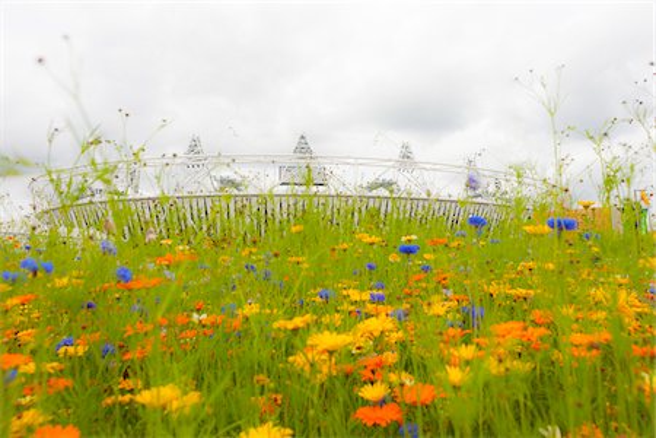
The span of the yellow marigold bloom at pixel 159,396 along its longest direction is 5cm.
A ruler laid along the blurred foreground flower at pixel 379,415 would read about 5cm.
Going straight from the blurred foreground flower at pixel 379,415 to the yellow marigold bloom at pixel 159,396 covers 23cm.
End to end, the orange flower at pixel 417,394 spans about 6cm.
